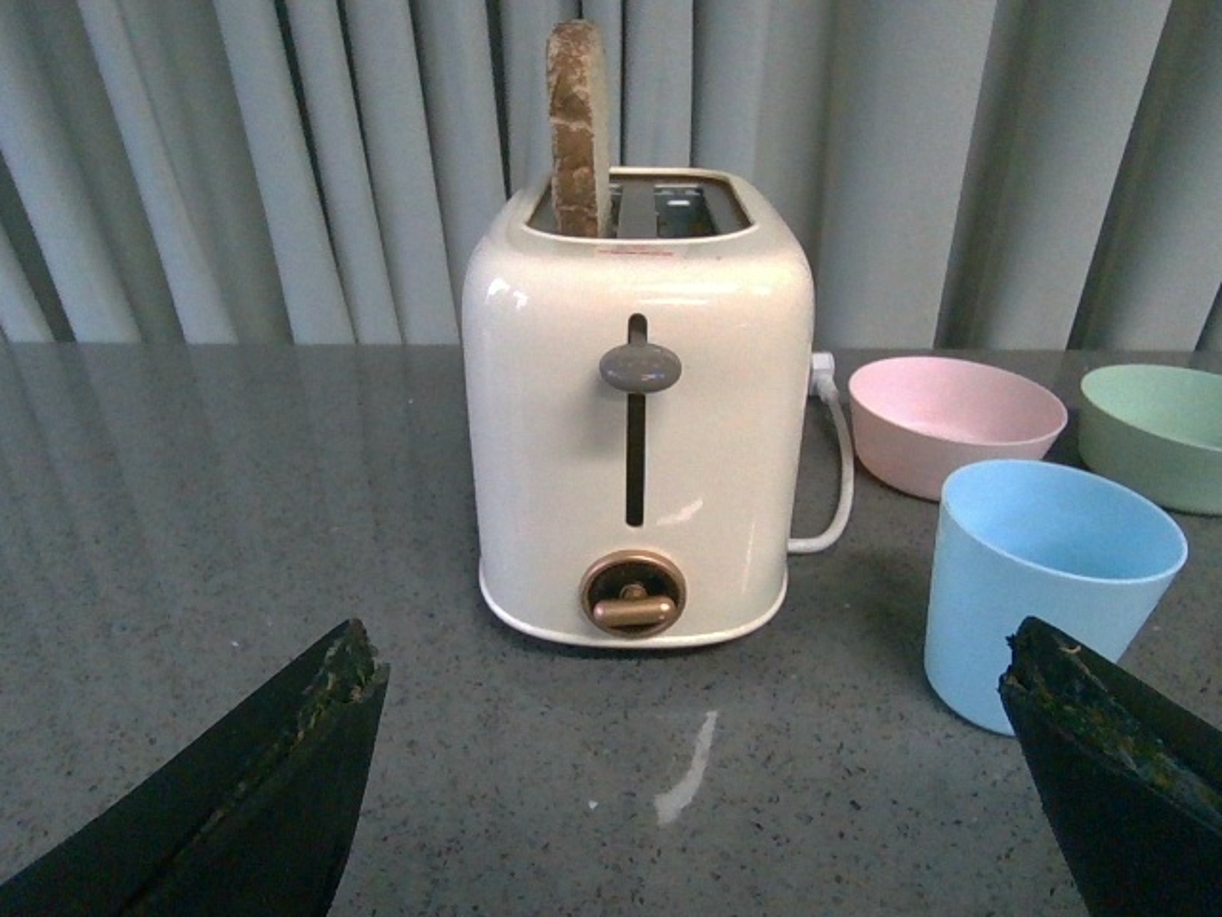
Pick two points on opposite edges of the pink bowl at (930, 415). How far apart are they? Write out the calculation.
Actual span ≈ 11.1 cm
Opposite edges: (855, 432), (1066, 419)
Span in the image = √((1066 - 855)² + (432 - 419)²) = 211 px
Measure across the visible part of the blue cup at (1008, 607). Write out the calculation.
Actual span ≈ 10.1 cm
Opposite edges: (947, 701), (1094, 476)
Span in the image = √((1094 - 947)² + (701 - 476)²) = 269 px
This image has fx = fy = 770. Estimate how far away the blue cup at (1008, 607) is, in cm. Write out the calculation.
Depth = focal length · actual span / span in the image = 770 · 10.1 / 269 = 28.9 cm
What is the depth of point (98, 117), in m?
0.558
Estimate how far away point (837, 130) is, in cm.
56.2
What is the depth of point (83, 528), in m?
0.396
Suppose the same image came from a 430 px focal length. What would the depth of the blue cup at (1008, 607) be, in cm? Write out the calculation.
Depth = focal length · actual span / span in the image = 430 · 10.1 / 269 = 16.1 cm
